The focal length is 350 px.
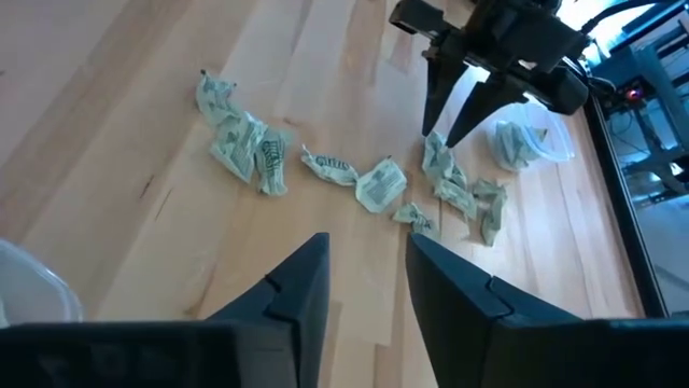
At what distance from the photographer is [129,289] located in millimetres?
181

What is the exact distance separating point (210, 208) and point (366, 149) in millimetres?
147

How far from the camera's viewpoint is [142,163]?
0.210 m

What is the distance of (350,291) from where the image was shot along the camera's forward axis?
247mm

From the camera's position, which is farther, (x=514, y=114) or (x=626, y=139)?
(x=626, y=139)

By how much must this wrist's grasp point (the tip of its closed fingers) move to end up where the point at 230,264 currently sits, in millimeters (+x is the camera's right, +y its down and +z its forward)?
(-78, 26, 103)

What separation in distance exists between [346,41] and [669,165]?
3.299 metres

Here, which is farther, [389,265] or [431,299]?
[389,265]

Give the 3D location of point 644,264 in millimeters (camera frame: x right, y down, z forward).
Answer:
(418, 101, 482)

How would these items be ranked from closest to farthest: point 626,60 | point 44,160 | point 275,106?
point 44,160, point 275,106, point 626,60

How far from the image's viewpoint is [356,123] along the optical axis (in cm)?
32.0

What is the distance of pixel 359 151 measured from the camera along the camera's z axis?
0.307 m

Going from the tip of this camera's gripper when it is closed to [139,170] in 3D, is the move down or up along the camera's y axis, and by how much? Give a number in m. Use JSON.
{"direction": "up", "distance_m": 0.031}

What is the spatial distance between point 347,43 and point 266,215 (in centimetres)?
21.6

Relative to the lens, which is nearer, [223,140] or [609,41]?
[223,140]

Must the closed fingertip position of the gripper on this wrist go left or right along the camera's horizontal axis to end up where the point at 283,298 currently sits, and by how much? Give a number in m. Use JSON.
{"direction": "left", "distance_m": 0.022}

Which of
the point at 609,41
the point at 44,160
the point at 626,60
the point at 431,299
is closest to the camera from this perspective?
the point at 431,299

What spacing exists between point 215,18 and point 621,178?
0.636m

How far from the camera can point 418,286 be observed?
0.096 metres

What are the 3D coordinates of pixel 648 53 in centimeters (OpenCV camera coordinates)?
(243.3, -109.5, 276.9)

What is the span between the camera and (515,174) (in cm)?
42.9

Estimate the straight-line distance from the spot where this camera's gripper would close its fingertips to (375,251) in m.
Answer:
0.166

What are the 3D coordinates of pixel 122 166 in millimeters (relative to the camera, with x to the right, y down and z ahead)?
(-128, -14, 203)

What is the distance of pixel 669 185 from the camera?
8.707ft

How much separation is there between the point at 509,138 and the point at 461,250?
16.6cm

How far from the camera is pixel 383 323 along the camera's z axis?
250 mm
